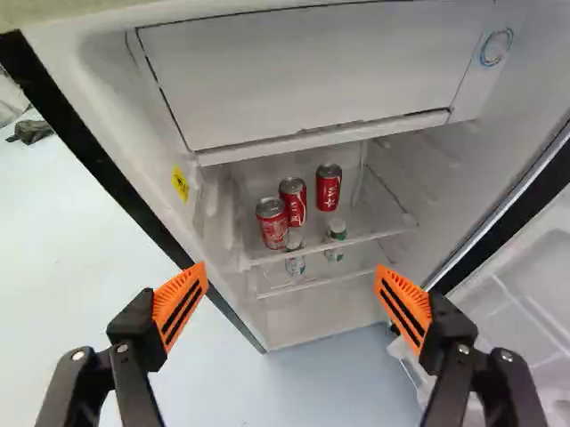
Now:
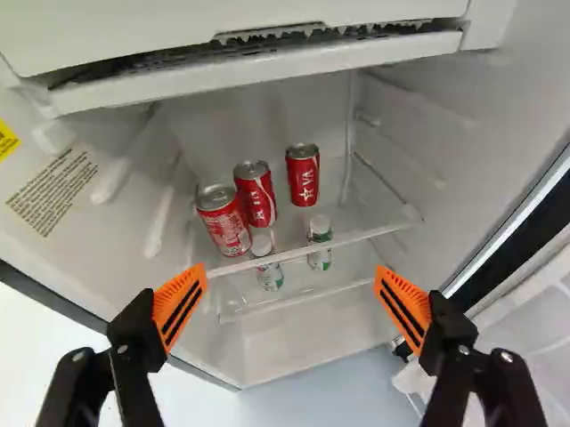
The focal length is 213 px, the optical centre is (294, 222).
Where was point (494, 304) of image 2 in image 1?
[458, 289]
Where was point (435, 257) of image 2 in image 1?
[426, 255]
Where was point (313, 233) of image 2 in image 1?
[331, 231]
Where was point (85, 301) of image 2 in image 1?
[210, 275]
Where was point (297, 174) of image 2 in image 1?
[325, 188]
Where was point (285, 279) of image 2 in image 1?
[306, 267]
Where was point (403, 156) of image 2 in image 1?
[407, 176]
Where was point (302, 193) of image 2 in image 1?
[326, 202]
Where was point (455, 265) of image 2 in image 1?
[439, 262]
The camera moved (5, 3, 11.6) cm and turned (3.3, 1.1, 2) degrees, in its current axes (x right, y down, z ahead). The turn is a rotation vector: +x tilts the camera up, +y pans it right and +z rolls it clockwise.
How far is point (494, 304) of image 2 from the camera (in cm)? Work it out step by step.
Same point in image 1: (458, 289)
Lens distortion: small
Without the rotation = (458, 289) rotated by (-3.3, -1.1, -2) degrees = (457, 296)
Disparity in x = 457 − 494 = -37 px
Pixels from centre = 457 − 294 = 163 px
Depth = (focal length × move right − pixels from centre × move ahead) / disparity = (213 × 5 − 163 × 11.6) / (-37) = (1065 − 1890.8) / (-37) = -825.8 / (-37) = 22.3 cm
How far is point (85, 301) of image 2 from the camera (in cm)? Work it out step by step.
Same point in image 1: (210, 275)
Lens distortion: small
Without the rotation = (210, 275) rotated by (-3.3, -1.1, -2) degrees = (206, 292)
Disparity in x = 206 − 85 = 121 px
Pixels from centre = 206 − 294 = -88 px
Depth = (focal length × move right − pixels from centre × move ahead) / disparity = (213 × 5 − (-88) × 11.6) / 121 = (1065 − (-1020.8)) / 121 = 2085.8 / 121 = 17.2 cm
